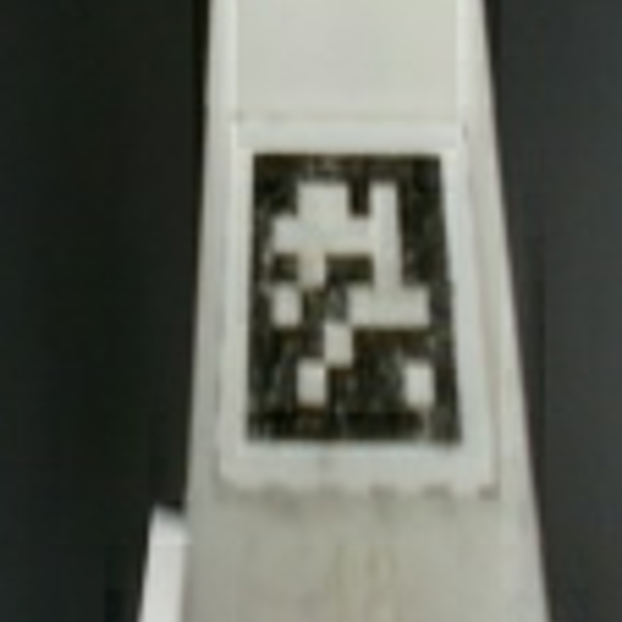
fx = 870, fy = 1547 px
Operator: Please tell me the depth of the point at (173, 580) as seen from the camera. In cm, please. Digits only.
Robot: 17.8
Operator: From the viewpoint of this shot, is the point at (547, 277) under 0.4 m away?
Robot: yes
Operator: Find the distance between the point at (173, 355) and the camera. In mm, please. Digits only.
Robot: 184
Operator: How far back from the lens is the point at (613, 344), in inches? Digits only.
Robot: 7.7
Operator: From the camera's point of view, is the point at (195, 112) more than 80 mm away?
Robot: yes
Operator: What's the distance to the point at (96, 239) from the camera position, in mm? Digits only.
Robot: 184
